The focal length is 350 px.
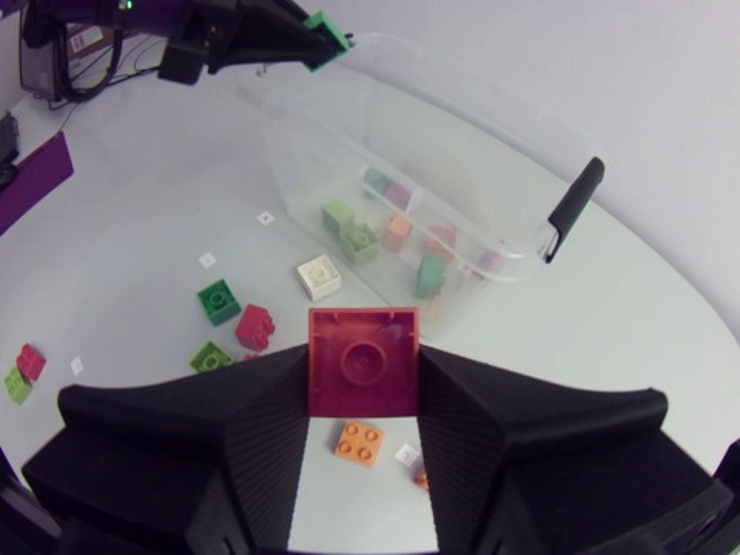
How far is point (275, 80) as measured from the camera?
0.925 feet

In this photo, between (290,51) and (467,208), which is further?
(467,208)

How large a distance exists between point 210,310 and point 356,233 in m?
0.160

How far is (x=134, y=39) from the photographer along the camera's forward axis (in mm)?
857

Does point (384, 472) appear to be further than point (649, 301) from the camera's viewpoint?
No

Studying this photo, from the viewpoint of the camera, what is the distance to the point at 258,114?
51.8 cm

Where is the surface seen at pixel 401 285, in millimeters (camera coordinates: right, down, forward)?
(26, 7, 286)

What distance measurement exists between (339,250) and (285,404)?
27.8cm

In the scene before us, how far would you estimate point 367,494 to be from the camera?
245 mm

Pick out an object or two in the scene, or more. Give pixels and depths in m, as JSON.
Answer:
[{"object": "container", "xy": [475, 139], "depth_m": 0.319}, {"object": "red brick", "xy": [363, 359], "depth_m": 0.099}]

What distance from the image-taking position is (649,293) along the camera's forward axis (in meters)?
0.370

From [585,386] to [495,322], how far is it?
121mm

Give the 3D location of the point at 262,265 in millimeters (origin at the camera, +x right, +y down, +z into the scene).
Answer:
(-112, -12, 357)

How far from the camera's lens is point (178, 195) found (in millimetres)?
409

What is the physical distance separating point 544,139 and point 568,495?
1.004 ft

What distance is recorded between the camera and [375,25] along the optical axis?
21.04 inches

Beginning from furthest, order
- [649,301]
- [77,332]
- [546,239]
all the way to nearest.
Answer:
1. [649,301]
2. [77,332]
3. [546,239]

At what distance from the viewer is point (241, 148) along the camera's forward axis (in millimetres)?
464
